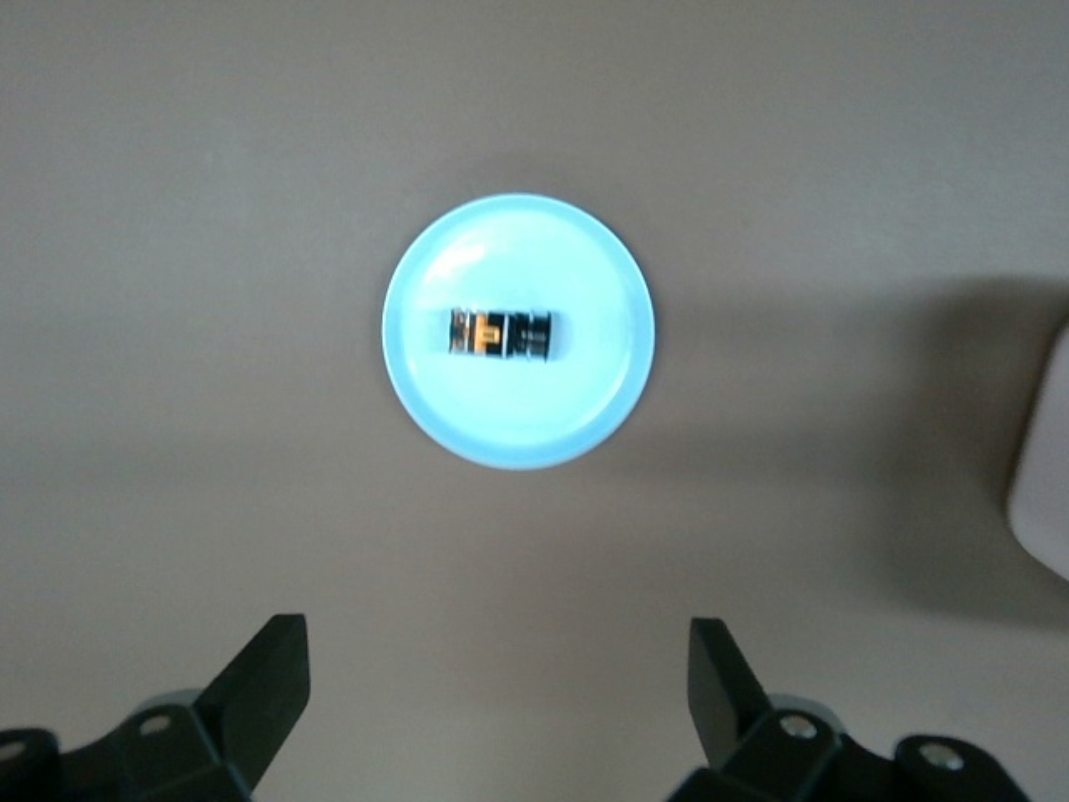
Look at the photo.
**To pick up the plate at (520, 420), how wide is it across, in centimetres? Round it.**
19 centimetres

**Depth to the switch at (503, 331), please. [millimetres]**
424 millimetres

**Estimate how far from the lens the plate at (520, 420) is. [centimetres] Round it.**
47 centimetres

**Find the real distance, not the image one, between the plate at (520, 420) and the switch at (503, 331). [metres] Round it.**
0.07 metres

